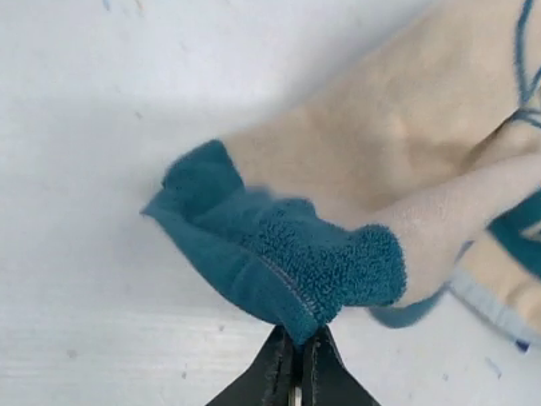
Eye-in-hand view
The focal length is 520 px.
Input: Say whether pixel (6, 132) is located less than 30 in from the camera that shot this. Yes or no?
Output: Yes
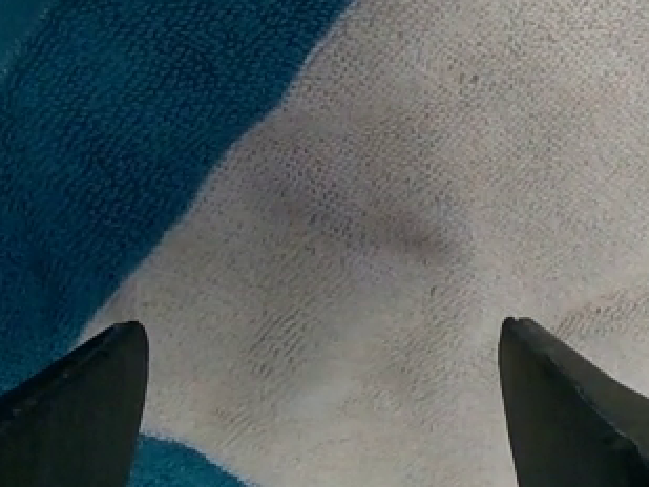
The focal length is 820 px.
Input: Say whether pixel (101, 483) is located less than 2 in from the camera that shot this. Yes or no?
Output: No
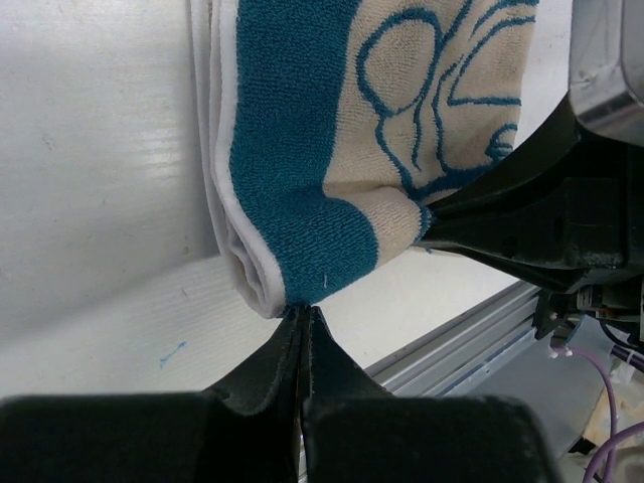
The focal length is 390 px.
Input: Say whether pixel (49, 295) is located less than 14 in from the camera that shot this. Yes or no?
Output: Yes
